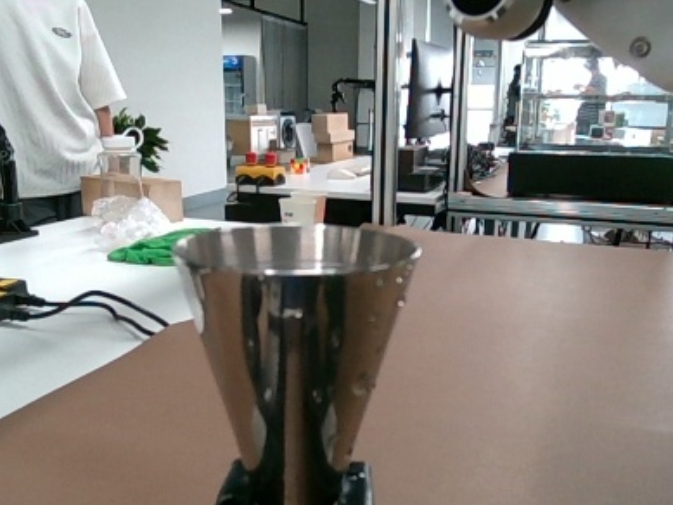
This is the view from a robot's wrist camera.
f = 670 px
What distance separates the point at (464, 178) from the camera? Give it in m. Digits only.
2.05
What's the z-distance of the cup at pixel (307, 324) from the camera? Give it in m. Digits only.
0.11
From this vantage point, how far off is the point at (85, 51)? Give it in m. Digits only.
2.09
